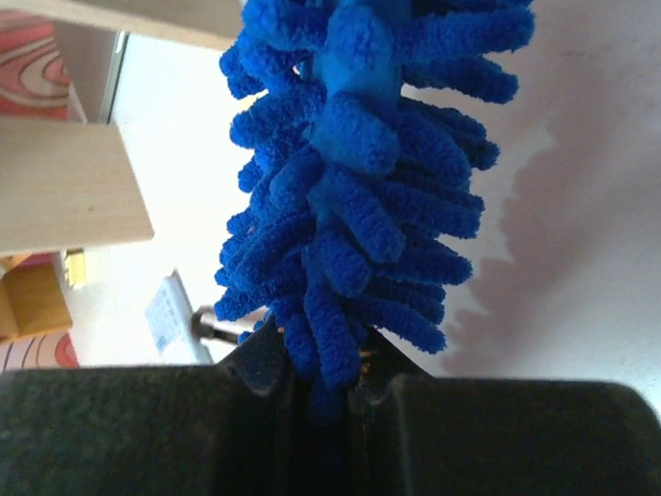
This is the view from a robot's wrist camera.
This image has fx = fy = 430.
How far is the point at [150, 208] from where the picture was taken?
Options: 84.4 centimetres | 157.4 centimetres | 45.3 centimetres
45.3 centimetres
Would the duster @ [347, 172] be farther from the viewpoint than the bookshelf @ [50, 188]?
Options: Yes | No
No
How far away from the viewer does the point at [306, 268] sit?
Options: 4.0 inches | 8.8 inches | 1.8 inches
4.0 inches
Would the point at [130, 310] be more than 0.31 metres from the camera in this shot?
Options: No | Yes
Yes
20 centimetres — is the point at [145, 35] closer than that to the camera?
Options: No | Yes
No
